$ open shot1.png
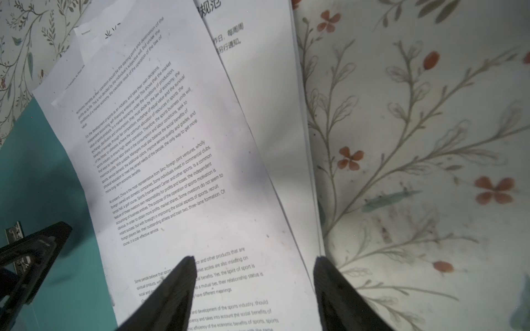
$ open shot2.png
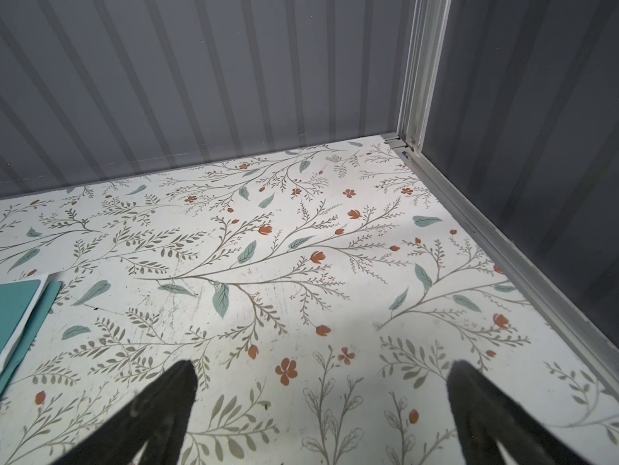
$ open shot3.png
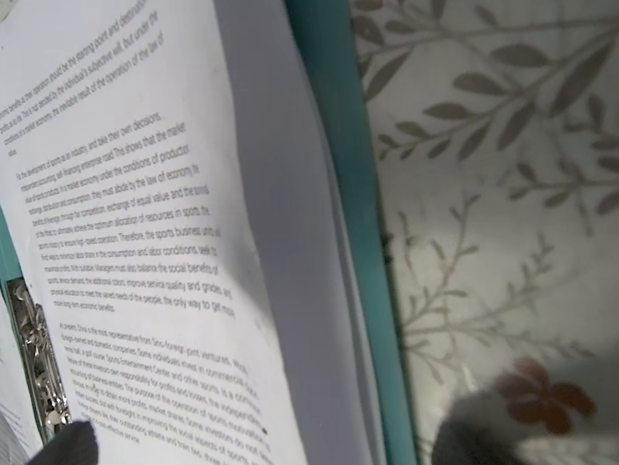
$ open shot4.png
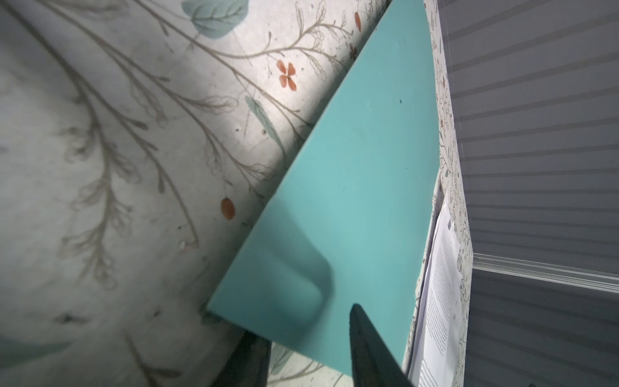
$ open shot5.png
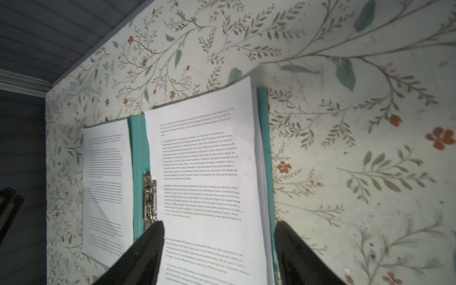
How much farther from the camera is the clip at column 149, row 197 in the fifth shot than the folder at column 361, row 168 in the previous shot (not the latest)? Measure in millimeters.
153 mm.
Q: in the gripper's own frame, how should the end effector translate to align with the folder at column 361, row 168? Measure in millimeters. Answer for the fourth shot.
36 mm right, 38 mm up.
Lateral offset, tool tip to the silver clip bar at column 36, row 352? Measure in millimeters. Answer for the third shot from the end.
130 mm left.
